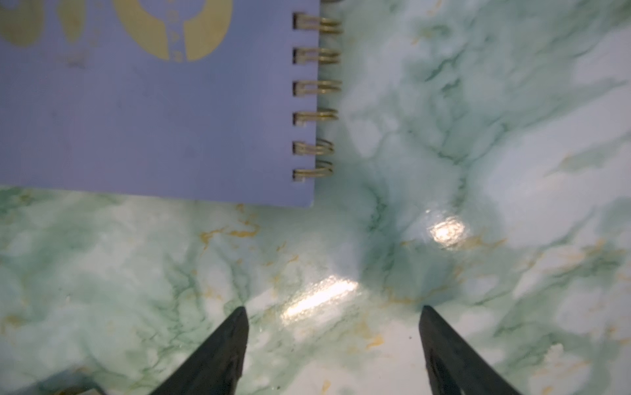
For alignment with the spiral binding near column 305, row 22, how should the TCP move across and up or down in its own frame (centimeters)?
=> Left: 0.8cm, up: 10.2cm
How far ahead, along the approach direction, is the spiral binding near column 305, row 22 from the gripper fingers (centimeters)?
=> 2.5cm
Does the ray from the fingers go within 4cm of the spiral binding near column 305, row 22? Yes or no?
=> No
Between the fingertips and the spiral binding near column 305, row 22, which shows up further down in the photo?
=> The fingertips
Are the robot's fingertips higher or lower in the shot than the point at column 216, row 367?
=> Higher
